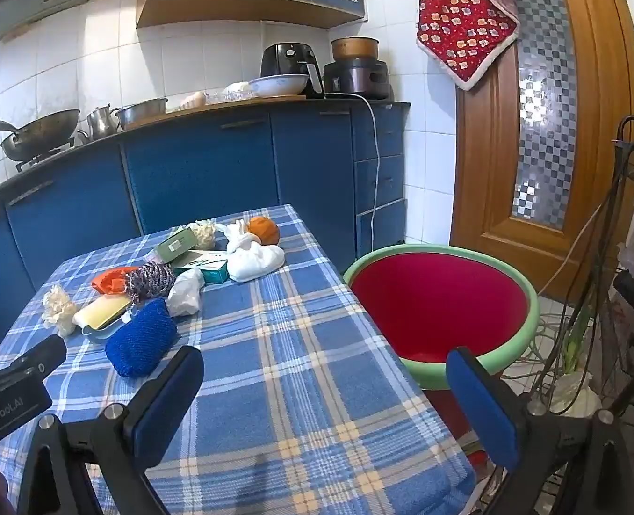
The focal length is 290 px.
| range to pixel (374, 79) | 109.0 cm |
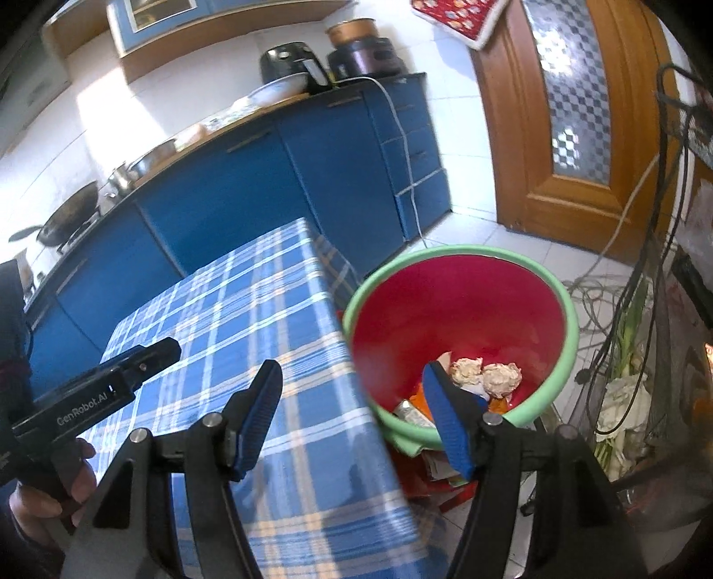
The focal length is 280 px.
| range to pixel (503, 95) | 71.5 cm |
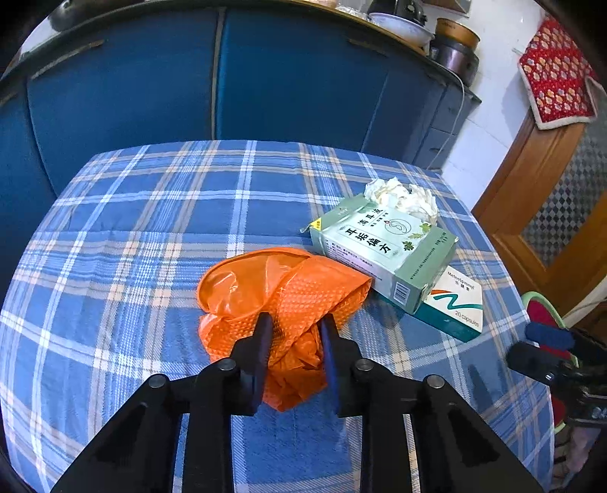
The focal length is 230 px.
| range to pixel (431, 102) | 63.5 cm |
